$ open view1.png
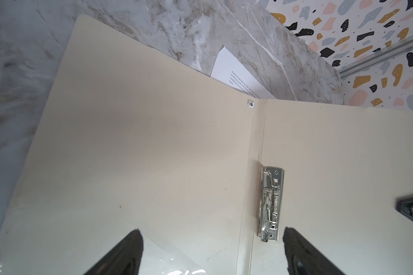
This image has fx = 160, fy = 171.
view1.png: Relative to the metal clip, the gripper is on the left.
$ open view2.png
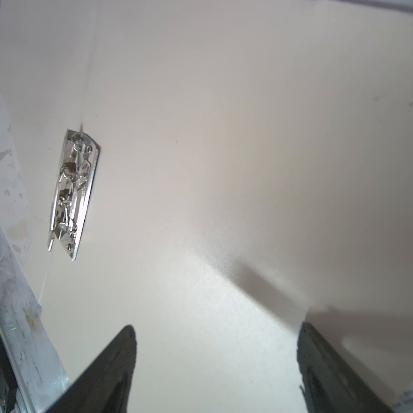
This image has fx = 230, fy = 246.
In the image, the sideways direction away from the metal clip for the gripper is right.
